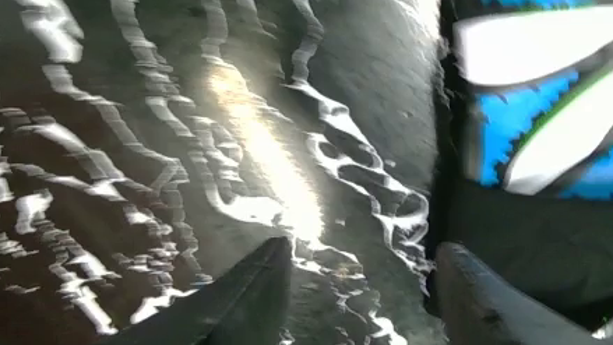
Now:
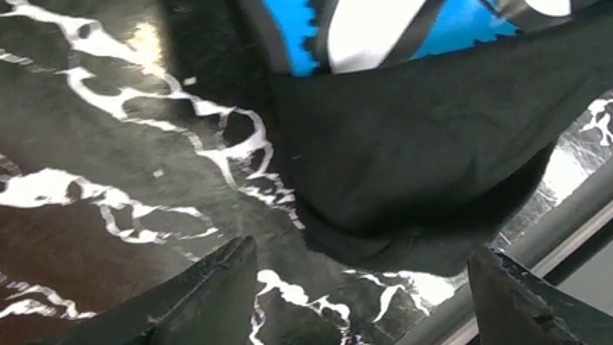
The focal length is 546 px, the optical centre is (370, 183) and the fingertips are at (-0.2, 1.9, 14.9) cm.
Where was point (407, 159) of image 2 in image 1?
[538, 264]
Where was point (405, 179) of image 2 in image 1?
[531, 278]
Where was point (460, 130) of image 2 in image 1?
[583, 254]
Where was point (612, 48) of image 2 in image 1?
out of view
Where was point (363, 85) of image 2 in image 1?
[522, 204]
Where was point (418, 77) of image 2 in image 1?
[566, 210]
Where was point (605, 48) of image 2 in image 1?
out of view
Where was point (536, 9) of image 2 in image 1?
out of view
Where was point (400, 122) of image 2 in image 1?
[544, 237]
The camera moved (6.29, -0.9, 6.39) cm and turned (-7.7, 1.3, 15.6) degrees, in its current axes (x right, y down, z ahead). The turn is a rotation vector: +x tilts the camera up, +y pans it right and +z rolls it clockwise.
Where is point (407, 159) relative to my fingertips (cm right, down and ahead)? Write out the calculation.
Same point in image 1: (538, 264)
Lens distortion: small
Without the rotation = (538, 264) rotated by (7.7, -1.3, -15.6) degrees = (529, 145)
Disparity in x = 529 - 407 = 122 px
Pixels from centre = 529 - 370 = 159 px
Depth = (focal length * move right - pixels from centre * move ahead) / disparity = (546 * 6.29 - 159 * 6.39) / 122 = (3434.34 - 1016.01) / 122 = 2418.33 / 122 = 19.8 cm
Right of the camera = (x - centre x) * depth / focal length = (407 - 370) * 19.8 / 546 = 1.3 cm
Down from the camera = (y - centre y) * depth / focal length = (159 - 183) * 19.8 / 546 = -0.9 cm
Offset = (right, down, depth) - fingertips = (1.3, -0.9, 19.8) - (-0.2, 1.9, 14.9) = (1.5, -2.8, 4.9) cm
Is that point where the fingertips would close? no
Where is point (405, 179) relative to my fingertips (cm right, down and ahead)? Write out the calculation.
Same point in image 1: (531, 278)
Lens distortion: small
Without the rotation = (531, 278) rotated by (7.7, -1.3, -15.6) degrees = (526, 160)
Disparity in x = 526 - 405 = 121 px
Pixels from centre = 526 - 370 = 156 px
Depth = (focal length * move right - pixels from centre * move ahead) / disparity = (546 * 6.29 - 156 * 6.39) / 121 = (3434.34 - 996.84) / 121 = 2437.5 / 121 = 20.1 cm
Right of the camera = (x - centre x) * depth / focal length = (405 - 370) * 20.1 / 546 = 1.3 cm
Down from the camera = (y - centre y) * depth / focal length = (179 - 183) * 20.1 / 546 = -0.1 cm
Offset = (right, down, depth) - fingertips = (1.3, -0.1, 20.1) - (-0.2, 1.9, 14.9) = (1.5, -2.0, 5.2) cm
Is that point where the fingertips would close? no
